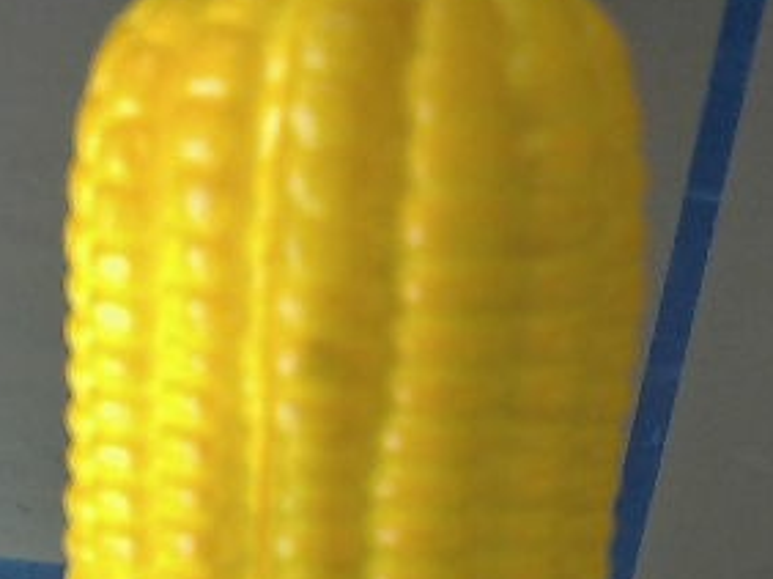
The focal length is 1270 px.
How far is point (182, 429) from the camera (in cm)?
9.9
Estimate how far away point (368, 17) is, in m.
0.090
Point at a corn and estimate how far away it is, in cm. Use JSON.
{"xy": [352, 237], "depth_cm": 9.1}
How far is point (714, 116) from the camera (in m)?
0.312
